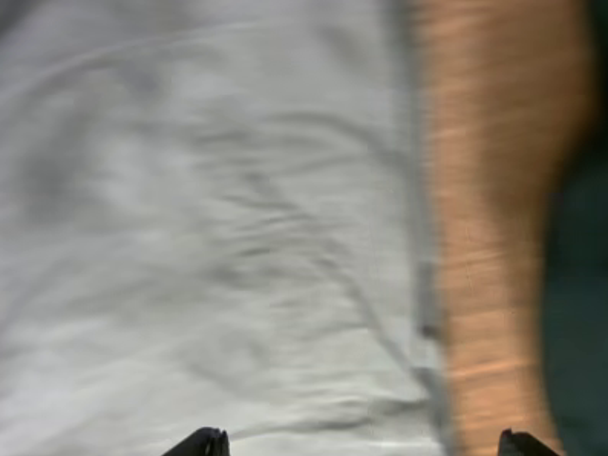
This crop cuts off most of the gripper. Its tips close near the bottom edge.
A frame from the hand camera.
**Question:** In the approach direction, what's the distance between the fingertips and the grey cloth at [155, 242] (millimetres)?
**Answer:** Something like 84mm.

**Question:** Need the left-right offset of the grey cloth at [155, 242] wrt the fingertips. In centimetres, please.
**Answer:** Maybe 7.1cm left.

